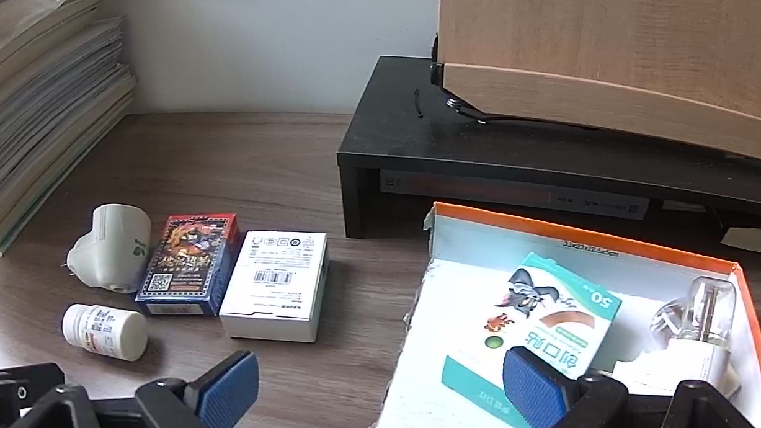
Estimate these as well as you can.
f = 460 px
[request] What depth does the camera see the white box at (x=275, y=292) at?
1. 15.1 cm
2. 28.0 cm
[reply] 2.
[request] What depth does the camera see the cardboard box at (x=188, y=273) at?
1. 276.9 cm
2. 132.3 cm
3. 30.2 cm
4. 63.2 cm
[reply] 3.
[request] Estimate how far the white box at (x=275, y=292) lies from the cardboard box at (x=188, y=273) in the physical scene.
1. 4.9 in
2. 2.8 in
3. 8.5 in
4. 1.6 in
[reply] 2.
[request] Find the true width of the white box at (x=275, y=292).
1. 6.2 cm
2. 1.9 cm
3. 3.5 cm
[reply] 1.
